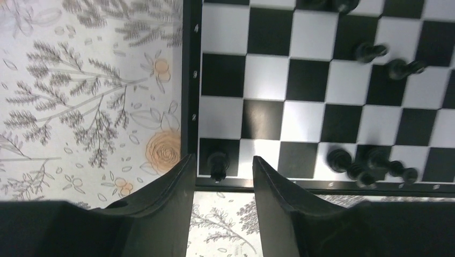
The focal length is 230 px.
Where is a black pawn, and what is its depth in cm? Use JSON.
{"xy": [367, 52], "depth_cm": 16.0}
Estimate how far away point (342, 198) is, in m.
0.215
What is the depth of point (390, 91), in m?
0.177
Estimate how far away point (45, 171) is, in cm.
19.5
